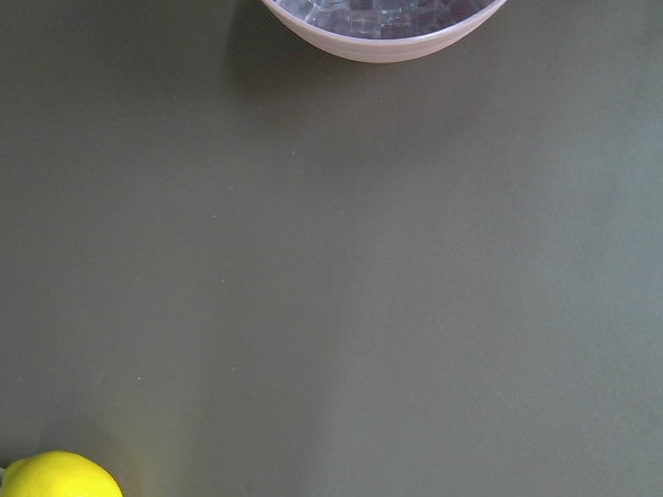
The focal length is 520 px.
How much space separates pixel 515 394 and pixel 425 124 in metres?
0.202

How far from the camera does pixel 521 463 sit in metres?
0.361

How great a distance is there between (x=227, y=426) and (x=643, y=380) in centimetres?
29.1

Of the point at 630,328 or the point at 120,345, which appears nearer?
the point at 630,328

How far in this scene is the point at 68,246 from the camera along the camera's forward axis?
1.296 ft

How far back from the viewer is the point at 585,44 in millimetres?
380

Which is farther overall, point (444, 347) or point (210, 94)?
point (210, 94)

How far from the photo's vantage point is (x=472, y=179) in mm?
378

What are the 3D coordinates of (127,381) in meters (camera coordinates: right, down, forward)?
(-0.151, 0.098, 0.384)

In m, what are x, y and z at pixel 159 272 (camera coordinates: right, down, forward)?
(-0.128, 0.018, 0.389)

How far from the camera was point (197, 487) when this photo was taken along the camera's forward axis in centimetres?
37.5

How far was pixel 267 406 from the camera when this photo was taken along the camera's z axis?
1.234 ft

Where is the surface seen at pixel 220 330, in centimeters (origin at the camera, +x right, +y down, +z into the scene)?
(-8.1, 6.0, 38.2)

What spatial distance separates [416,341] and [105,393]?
232mm

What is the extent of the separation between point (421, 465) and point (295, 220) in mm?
195

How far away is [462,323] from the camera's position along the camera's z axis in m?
0.371

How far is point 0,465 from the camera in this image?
0.386m

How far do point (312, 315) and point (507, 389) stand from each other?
145 mm

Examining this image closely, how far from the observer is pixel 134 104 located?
1.311ft

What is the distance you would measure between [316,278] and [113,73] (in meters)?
0.225
